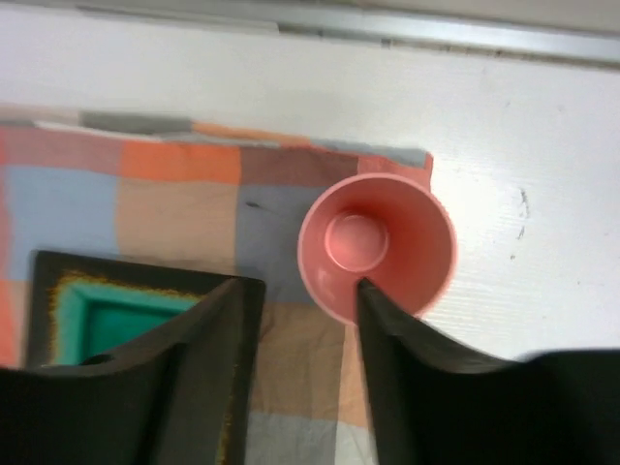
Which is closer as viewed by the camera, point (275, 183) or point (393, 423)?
point (393, 423)

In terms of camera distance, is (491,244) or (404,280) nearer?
(404,280)

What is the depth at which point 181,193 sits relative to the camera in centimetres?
33.1

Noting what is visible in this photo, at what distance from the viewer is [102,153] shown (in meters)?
0.332

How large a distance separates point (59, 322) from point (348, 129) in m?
0.309

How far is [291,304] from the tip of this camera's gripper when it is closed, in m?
0.189

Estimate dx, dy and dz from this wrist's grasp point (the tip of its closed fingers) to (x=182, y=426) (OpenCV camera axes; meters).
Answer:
(-0.022, 0.021, -0.070)

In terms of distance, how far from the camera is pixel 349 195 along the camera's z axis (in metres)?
0.265

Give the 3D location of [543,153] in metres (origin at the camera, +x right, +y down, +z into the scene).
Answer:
(0.207, -0.073, 0.338)

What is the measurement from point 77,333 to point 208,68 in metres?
0.267

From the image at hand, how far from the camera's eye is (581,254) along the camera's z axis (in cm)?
33.9

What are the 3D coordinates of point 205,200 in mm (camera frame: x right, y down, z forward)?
(-92, -31, 331)

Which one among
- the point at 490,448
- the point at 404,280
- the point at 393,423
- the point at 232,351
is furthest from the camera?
the point at 404,280

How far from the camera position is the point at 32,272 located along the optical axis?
0.335m

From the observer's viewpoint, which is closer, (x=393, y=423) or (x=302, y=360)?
(x=393, y=423)

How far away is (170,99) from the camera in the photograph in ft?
1.130

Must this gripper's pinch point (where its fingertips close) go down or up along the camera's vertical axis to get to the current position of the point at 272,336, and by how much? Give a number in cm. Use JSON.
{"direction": "down", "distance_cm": 7.0}

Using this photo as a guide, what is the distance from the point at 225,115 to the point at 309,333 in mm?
208

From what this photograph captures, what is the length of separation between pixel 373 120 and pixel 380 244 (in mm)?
111

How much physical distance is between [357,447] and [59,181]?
1.150 feet

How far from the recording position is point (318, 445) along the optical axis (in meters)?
0.340

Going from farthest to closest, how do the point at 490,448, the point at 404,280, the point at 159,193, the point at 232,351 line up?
the point at 159,193
the point at 404,280
the point at 232,351
the point at 490,448

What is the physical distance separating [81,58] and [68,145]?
0.085 m

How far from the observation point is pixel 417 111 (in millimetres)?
339

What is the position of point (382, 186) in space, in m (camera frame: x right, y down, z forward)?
(0.044, -0.031, 0.240)

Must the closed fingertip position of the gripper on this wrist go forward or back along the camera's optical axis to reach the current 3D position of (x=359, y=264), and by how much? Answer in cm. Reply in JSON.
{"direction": "forward", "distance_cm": 18.2}

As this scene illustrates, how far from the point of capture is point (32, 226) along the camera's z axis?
1.100 ft
